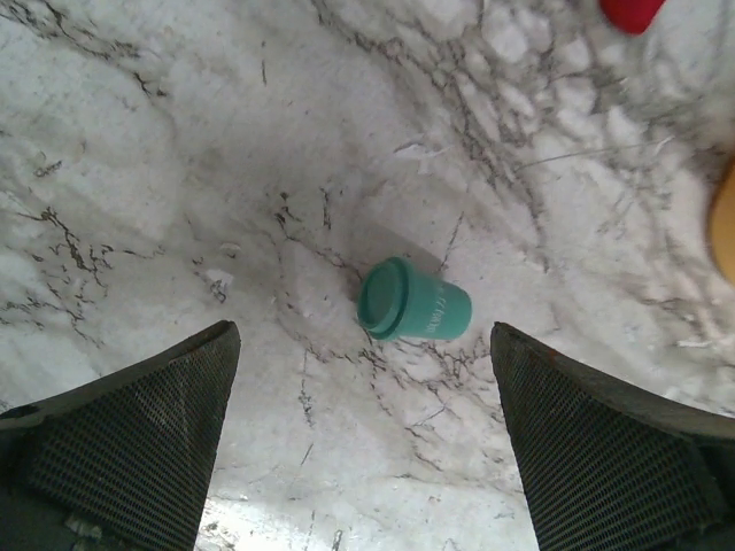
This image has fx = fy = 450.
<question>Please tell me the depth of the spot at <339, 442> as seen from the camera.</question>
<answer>20.3 centimetres</answer>
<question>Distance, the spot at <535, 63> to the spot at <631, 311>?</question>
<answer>14.7 centimetres</answer>
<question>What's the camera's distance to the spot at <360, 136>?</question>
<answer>20.9 centimetres</answer>
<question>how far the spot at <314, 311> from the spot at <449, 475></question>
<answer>10.5 centimetres</answer>
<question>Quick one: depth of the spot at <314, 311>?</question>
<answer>20.1 centimetres</answer>
